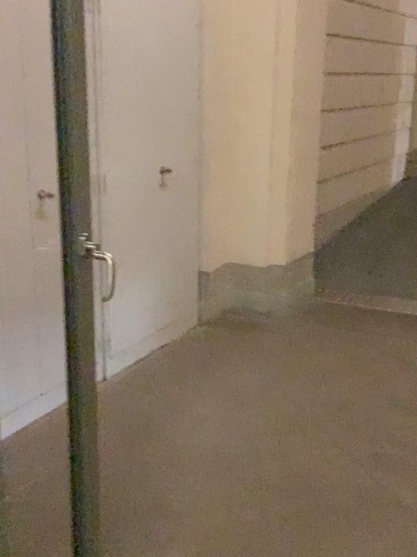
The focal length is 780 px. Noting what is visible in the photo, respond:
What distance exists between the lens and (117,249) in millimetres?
3838

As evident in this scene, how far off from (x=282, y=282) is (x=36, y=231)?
3121mm

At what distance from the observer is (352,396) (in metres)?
3.76

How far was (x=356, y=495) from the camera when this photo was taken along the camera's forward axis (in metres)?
2.85

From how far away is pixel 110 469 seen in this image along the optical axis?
3.01 m

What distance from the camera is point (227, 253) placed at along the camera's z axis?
4.93m

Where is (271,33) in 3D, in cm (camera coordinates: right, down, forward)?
(36, -141, 456)

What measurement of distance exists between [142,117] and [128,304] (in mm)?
941

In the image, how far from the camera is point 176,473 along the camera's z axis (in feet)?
9.82

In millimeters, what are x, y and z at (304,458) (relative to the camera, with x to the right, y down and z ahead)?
(387, 725, 3128)

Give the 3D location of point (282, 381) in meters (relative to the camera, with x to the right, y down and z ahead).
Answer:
(0.37, 0.52, 3.91)

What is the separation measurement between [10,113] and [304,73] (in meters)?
3.16

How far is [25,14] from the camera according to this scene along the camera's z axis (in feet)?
6.03

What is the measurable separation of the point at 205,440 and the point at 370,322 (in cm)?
192

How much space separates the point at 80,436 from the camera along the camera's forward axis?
222 centimetres

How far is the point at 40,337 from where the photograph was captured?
6.61 ft
